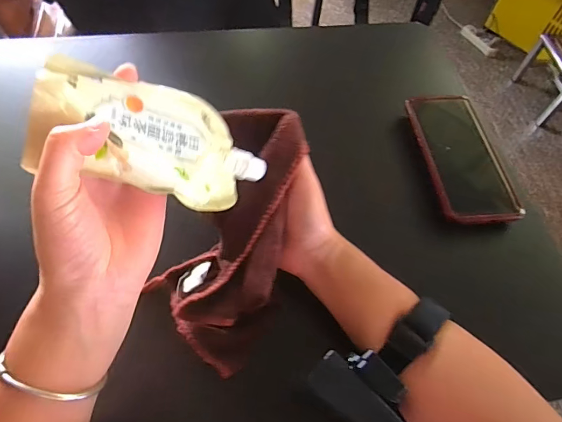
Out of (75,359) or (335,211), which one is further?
(335,211)

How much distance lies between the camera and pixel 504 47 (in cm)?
196.5

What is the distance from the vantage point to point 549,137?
1771mm

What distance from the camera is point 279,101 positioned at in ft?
2.893

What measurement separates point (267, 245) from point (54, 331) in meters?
0.150

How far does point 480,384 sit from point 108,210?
0.269 m

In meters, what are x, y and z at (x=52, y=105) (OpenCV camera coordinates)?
(-0.124, -0.057, 0.212)

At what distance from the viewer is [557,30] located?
72.02 inches

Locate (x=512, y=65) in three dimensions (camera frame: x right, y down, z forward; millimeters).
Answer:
(1148, -720, 1942)

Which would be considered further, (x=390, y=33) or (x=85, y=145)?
(x=390, y=33)

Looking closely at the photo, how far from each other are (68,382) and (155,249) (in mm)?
83

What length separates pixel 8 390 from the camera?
0.664 ft

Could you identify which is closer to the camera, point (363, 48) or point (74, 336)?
point (74, 336)

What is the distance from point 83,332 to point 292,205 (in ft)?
0.543

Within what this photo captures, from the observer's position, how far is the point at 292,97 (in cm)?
87.5

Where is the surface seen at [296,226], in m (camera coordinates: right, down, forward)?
(0.013, 0.013, 0.308)

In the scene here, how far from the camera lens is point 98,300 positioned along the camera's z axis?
212 mm

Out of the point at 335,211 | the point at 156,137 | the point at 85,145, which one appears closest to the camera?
the point at 85,145

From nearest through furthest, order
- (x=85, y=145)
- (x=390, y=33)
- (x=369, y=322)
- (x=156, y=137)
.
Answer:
1. (x=85, y=145)
2. (x=156, y=137)
3. (x=369, y=322)
4. (x=390, y=33)

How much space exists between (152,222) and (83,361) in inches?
3.34

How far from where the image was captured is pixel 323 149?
869 mm

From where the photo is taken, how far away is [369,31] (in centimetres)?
77.1

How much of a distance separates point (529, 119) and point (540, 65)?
299 mm
